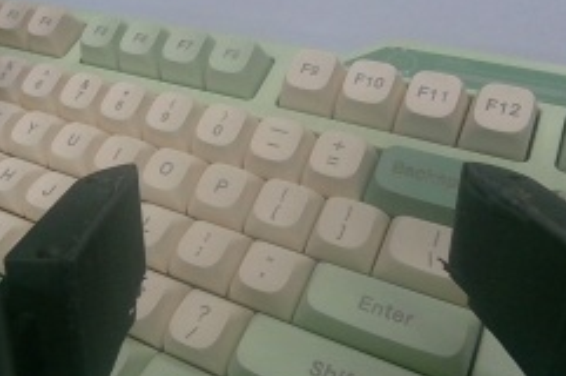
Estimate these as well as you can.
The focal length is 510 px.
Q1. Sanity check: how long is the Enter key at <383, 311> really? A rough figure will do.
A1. 4 centimetres

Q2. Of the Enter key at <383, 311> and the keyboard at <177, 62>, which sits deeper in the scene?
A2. the keyboard

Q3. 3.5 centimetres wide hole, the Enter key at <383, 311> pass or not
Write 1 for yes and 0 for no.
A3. 1

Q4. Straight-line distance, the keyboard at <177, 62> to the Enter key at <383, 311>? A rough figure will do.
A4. 11 centimetres

